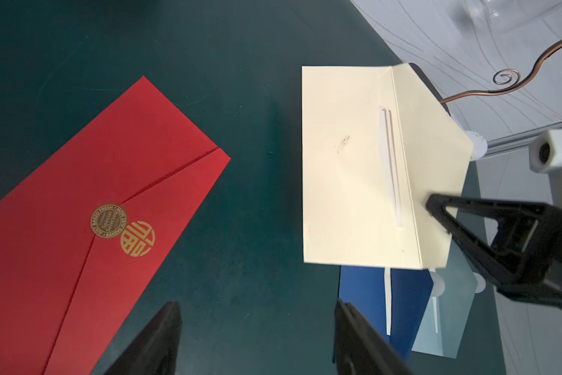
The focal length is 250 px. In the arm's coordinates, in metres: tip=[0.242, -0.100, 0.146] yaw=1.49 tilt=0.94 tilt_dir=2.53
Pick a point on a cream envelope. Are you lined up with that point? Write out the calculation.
Cream envelope: at (340, 160)
Where the gripper would land if lowered straight down: (163, 286)
Gap right in the image ~ 0.143 m
Gap up in the image ~ 0.108 m
Image right, in the arm's axes = (cos(yaw), sin(yaw)) = (cos(1.49), sin(1.49)) = (0.081, 0.997)
Image up, in the arm's axes = (-sin(yaw), cos(yaw)) = (-0.997, 0.081)
Move = gap right * image right + gap up * image up = 0.143 * (0.081, 0.997) + 0.108 * (-0.997, 0.081) = (-0.096, 0.151) m
New position = tip + move = (0.242, -0.100) + (-0.096, 0.151) = (0.146, 0.051) m
Distance to move = sqrt((-0.096)**2 + 0.151**2) = 0.179 m
Lined up (within 0.02 m)? 0.179 >= 0.02, so no
